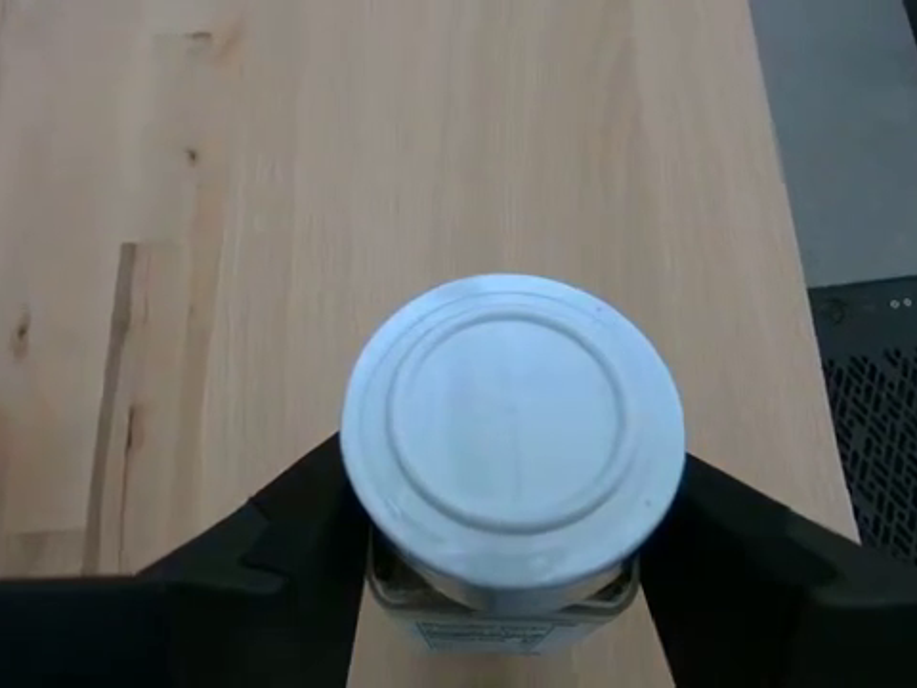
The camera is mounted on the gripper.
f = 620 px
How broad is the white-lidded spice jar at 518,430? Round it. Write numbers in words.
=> four centimetres
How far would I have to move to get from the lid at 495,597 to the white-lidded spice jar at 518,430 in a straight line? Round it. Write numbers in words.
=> two centimetres
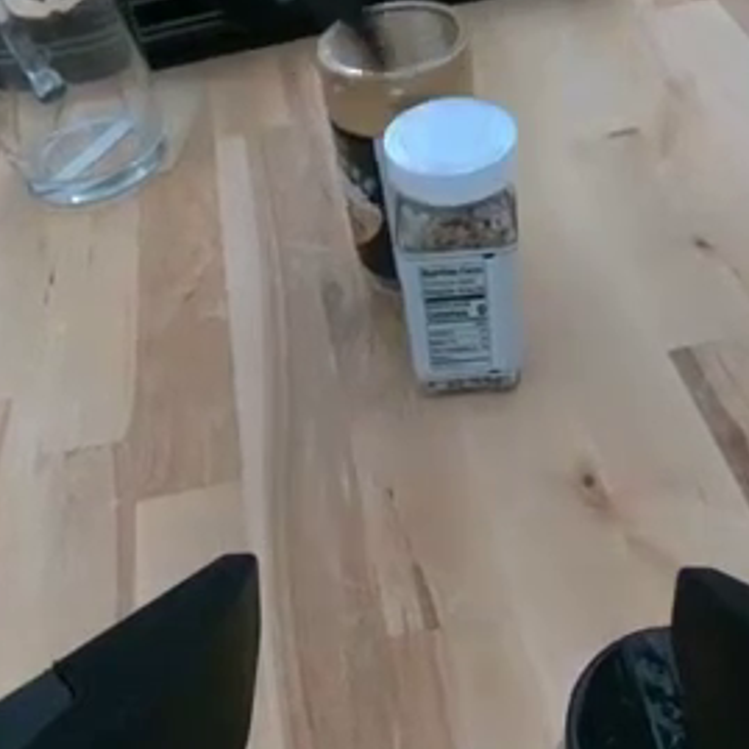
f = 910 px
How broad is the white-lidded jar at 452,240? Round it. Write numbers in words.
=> four centimetres
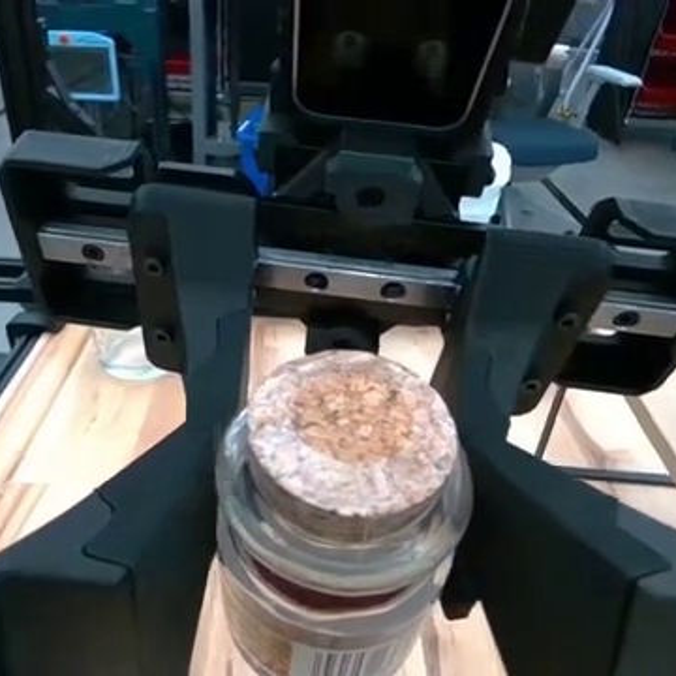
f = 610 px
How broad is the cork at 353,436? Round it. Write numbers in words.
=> three centimetres
